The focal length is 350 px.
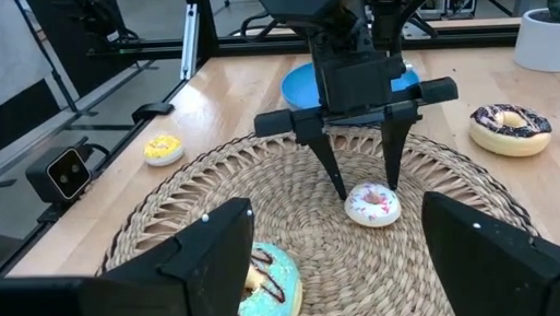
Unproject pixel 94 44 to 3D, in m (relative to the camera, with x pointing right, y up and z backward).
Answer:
(-0.405, 0.249, -0.804)

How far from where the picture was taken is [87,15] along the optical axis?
0.747m

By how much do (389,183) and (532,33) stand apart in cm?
41.1

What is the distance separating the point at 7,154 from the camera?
2.283m

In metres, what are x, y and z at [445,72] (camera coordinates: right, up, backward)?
(0.273, 0.140, -0.560)

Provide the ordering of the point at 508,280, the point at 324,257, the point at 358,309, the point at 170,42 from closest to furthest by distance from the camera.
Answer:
the point at 508,280 → the point at 358,309 → the point at 324,257 → the point at 170,42

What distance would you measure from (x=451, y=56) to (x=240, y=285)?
25.59 inches

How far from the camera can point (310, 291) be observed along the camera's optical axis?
0.858ft

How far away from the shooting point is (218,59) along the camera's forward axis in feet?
2.386

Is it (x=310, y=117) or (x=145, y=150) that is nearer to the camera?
(x=310, y=117)

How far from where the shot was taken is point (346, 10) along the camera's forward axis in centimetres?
24.6

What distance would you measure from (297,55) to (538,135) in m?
0.460

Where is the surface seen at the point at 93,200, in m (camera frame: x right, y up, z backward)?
(-0.195, -0.045, -0.390)

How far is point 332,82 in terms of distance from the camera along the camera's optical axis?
0.257 metres

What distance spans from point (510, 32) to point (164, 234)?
68.5 centimetres

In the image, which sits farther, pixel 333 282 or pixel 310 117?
pixel 310 117

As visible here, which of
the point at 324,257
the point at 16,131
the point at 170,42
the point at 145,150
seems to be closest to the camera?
the point at 324,257

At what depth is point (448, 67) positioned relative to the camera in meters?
0.575

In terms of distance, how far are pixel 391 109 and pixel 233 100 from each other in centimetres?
31.7

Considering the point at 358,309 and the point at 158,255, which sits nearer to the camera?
the point at 158,255

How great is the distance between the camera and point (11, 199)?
1.943 meters

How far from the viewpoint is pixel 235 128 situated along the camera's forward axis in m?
0.484

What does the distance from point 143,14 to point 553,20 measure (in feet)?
12.495
